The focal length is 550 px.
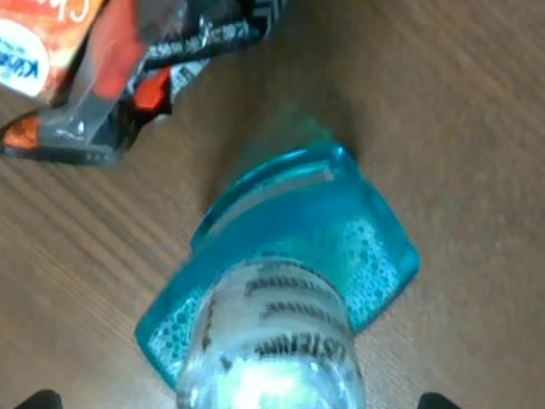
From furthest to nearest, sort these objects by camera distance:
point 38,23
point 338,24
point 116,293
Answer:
point 116,293 → point 338,24 → point 38,23

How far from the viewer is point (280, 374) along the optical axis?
3.57 inches

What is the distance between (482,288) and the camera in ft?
0.88

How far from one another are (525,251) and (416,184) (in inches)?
2.40

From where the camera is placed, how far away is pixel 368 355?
276 mm

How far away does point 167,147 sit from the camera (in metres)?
0.26

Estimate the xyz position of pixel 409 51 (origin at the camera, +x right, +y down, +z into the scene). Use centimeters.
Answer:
(5.9, -6.6, 24.5)

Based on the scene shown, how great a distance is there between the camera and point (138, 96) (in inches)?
9.28

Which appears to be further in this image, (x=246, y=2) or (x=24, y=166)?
(x=24, y=166)

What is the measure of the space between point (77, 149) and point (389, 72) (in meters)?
0.14

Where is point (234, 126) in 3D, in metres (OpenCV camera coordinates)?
(-0.018, -0.035, 0.252)

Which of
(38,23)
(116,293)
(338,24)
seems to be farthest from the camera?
(116,293)

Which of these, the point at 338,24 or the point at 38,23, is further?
the point at 338,24

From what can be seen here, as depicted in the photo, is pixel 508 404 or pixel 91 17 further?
pixel 508 404

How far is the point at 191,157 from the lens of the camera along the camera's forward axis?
0.838 ft

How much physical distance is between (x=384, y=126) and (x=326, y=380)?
0.18m

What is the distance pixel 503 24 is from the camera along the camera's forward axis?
0.797ft

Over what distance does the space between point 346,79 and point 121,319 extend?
6.26 inches

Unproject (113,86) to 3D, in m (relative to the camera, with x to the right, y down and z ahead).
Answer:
(-0.061, -0.045, 0.210)

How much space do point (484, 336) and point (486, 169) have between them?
0.270ft

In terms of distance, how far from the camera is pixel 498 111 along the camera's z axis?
9.87 inches

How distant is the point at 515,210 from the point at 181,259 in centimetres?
15.7

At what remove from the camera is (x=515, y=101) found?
250 mm
